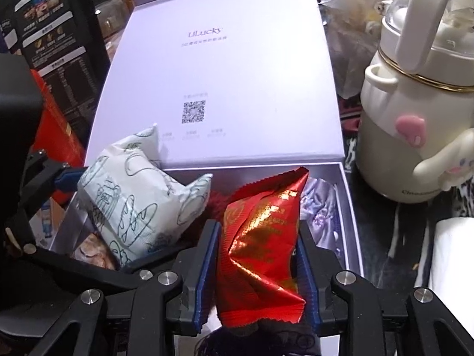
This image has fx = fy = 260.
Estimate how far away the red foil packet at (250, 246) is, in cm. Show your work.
Actual size ≈ 3.0 cm
Endpoints: (219, 246), (294, 248)
Size in pixels = √((294 − 219)² + (248 − 246)²) = 75 px
Distance = focal length × actual size / size in pixels = 260 × 3.0 / 75 = 10.4 cm
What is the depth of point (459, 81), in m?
0.12
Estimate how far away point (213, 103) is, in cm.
20.6
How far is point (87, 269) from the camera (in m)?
0.10
